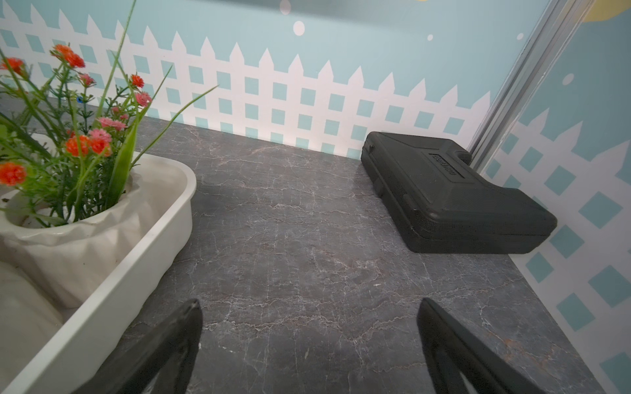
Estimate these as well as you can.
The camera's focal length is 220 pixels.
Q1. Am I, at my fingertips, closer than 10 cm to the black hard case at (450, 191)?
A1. No

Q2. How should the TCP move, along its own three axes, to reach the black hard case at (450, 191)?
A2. 17.9 cm right, 4.0 cm down and 19.6 cm forward

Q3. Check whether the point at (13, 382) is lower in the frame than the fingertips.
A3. Yes

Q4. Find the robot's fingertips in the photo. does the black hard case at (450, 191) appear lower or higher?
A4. Higher

